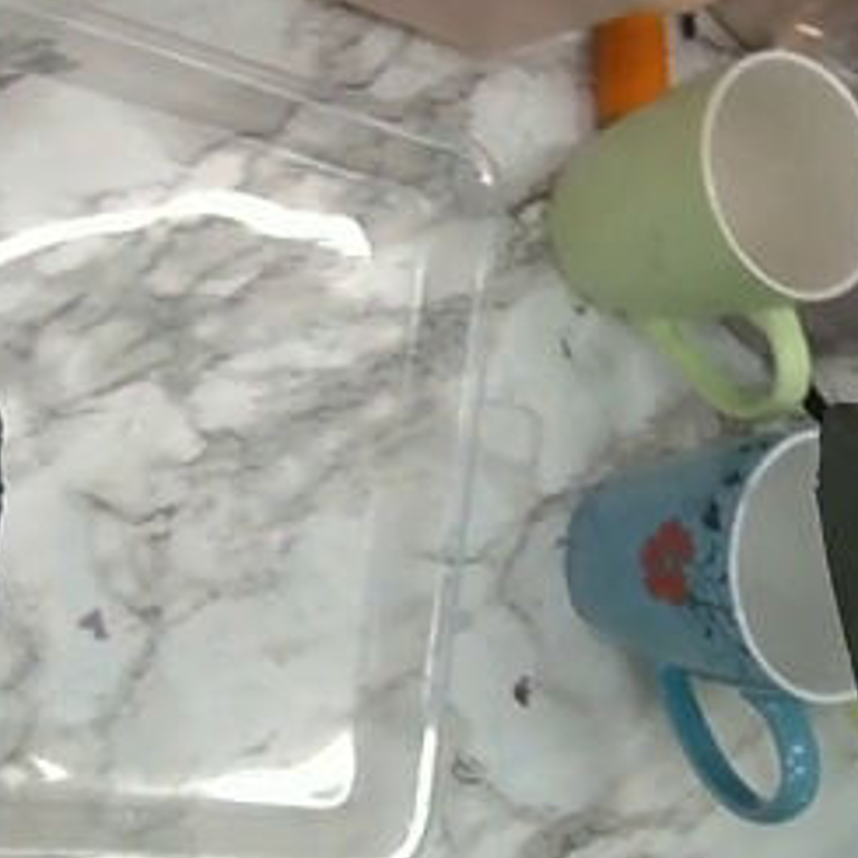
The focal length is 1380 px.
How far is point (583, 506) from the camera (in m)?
0.49
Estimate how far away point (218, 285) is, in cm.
43.8
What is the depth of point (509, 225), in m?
0.50
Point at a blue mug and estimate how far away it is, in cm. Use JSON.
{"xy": [695, 555], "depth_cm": 41.1}
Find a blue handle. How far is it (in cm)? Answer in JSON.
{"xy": [782, 712], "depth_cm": 41.9}
